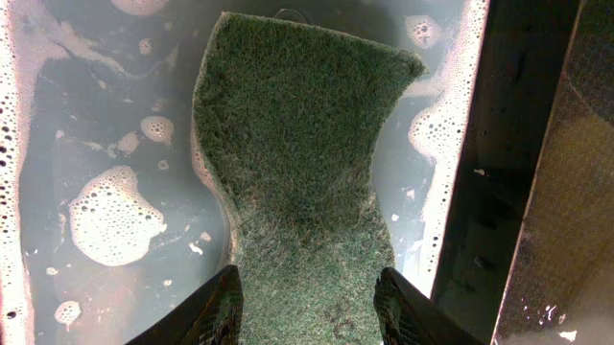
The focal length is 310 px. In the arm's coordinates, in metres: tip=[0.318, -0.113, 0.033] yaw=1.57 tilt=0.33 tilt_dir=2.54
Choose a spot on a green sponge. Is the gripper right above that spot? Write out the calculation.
Green sponge: at (307, 144)
Where the gripper would land: (299, 261)
Offset right in the picture ≈ 0.002 m
Offset up in the picture ≈ 0.041 m
Picture right, in the arm's axes = (cos(yaw), sin(yaw)) = (cos(1.57), sin(1.57)) = (0.001, 1.000)
Picture up, in the arm's axes = (-sin(yaw), cos(yaw)) = (-1.000, 0.001)
Move = offset right × picture right + offset up × picture up = 0.002 × (0.001, 1.000) + 0.041 × (-1.000, 0.001) = (-0.041, 0.002) m
New position = tip + move = (0.318, -0.113) + (-0.041, 0.002) = (0.277, -0.111) m
Distance to move = √((-0.041)² + 0.002²) = 0.041 m
Lined up (within 0.02 m)? 0.041 ≥ 0.02, so no
